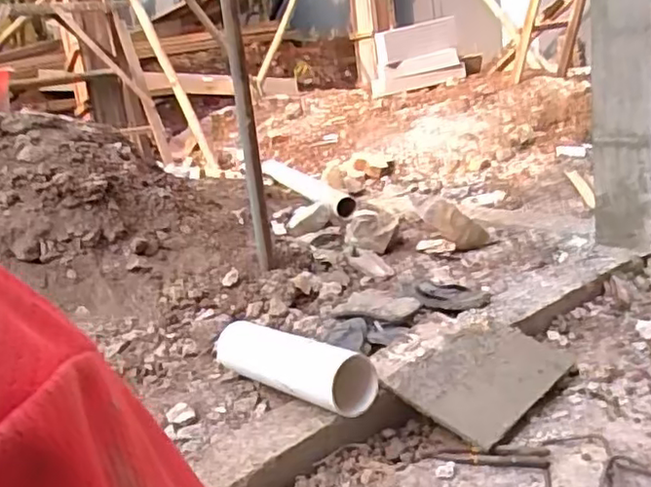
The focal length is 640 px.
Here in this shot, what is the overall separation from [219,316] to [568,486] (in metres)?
0.909

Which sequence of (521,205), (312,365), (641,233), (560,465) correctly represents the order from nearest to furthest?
1. (560,465)
2. (312,365)
3. (641,233)
4. (521,205)

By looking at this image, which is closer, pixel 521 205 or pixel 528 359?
pixel 528 359

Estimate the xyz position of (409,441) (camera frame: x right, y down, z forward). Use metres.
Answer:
(0.155, 0.365, 1.180)

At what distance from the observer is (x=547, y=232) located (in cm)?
203.9

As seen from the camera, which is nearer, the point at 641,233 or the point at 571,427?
the point at 571,427

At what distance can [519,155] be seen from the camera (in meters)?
2.797

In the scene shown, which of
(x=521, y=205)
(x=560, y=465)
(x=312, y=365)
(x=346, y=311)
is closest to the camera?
(x=560, y=465)

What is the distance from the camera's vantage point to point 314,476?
1093 mm

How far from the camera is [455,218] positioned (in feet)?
6.472

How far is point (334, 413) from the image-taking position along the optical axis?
1160mm

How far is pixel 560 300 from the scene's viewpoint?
154.2cm

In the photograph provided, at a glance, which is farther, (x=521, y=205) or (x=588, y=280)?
(x=521, y=205)

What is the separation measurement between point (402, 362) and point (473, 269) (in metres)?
0.636

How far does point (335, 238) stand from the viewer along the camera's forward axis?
79.13 inches

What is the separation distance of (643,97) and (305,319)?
1.030m

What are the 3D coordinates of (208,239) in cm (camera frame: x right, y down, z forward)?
(-35.1, -1.3, 191.4)

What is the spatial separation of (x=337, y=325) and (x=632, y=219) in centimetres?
86.9

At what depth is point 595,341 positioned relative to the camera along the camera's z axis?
144.2 centimetres

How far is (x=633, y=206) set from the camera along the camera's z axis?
5.676 ft

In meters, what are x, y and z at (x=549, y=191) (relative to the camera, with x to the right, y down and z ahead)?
(0.861, -0.201, 2.468)

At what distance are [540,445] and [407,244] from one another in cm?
101.0

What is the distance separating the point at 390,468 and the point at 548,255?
975 millimetres
